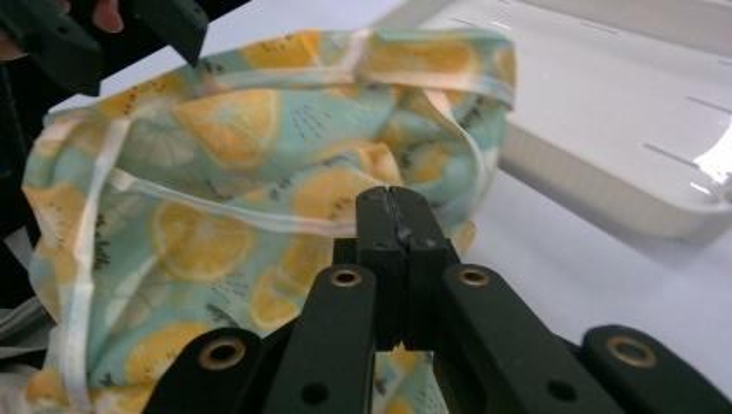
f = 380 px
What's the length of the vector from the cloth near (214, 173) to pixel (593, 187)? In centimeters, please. 22.8 centimetres.
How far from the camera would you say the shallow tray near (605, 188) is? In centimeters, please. 23.6 centimetres.
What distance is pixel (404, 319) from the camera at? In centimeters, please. 8.4 centimetres.
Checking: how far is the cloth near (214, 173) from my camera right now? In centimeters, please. 16.6 centimetres.
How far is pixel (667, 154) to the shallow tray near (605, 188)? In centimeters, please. 7.4 centimetres.
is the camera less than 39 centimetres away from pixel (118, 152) Yes.
